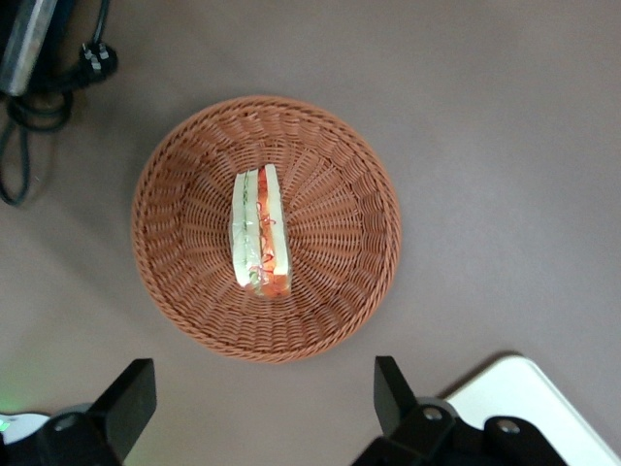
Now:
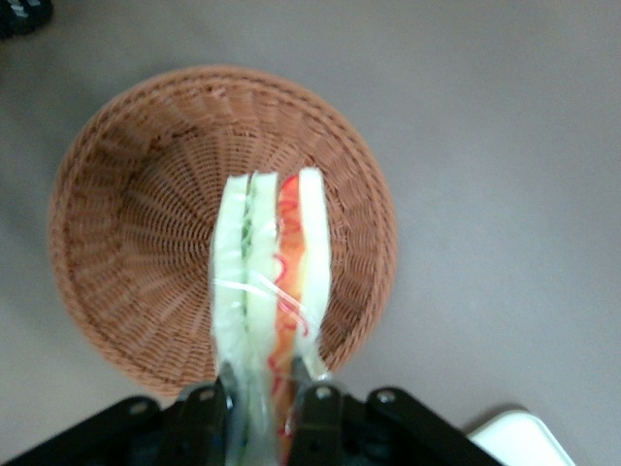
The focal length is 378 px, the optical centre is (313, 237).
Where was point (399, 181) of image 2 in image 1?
[401, 173]
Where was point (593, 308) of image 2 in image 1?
[571, 266]
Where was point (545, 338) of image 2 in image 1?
[533, 294]
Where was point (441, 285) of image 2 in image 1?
[442, 256]
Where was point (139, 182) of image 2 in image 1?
[193, 189]
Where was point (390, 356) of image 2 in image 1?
[404, 317]
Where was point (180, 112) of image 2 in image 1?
[223, 132]
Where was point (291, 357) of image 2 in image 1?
moved
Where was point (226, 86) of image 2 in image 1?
[258, 111]
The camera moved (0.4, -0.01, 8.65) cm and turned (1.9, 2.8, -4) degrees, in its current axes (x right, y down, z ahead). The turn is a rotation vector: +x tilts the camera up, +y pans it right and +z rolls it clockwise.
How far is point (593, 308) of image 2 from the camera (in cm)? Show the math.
In image 1: (571, 266)
Lens distortion: small
Corrected for the turn = (571, 266) rotated by (-1.9, -2.8, 4) degrees = (543, 294)
Disparity in x = 543 - 593 = -50 px
Pixels from centre = 543 - 313 = 230 px
Depth = (focal length * move right - pixels from centre * move ahead) / disparity = (378 * 0.4 - 230 * 8.65) / (-50) = (151.2 - 1989.5) / (-50) = -1838.3 / (-50) = 36.8 cm
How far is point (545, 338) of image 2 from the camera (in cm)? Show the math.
In image 1: (533, 294)
Lens distortion: small
Corrected for the turn = (533, 294) rotated by (-1.9, -2.8, 4) degrees = (505, 320)
Disparity in x = 505 - 545 = -40 px
Pixels from centre = 505 - 313 = 192 px
Depth = (focal length * move right - pixels from centre * move ahead) / disparity = (378 * 0.4 - 192 * 8.65) / (-40) = (151.2 - 1660.8) / (-40) = -1509.6 / (-40) = 37.7 cm
